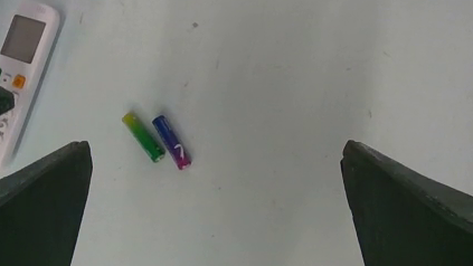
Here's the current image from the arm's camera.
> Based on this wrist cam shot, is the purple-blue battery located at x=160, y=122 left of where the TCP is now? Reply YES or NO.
YES
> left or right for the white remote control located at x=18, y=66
left
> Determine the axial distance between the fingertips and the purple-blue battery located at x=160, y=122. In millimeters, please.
113
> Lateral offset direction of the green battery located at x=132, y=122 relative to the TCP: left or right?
left
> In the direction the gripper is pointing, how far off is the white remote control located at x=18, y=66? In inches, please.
6.6
